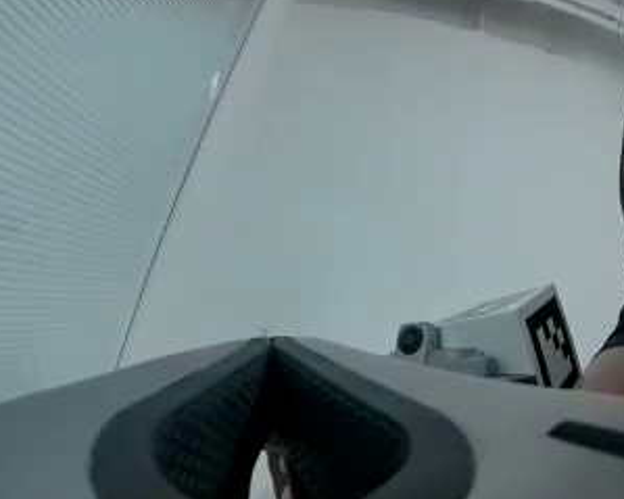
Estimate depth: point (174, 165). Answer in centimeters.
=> 105.4
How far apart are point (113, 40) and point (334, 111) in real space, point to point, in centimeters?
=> 94.0
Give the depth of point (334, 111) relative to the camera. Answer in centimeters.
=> 128.6
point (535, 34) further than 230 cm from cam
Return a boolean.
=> false
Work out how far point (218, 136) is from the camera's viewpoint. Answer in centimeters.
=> 122.3
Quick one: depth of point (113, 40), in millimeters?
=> 559
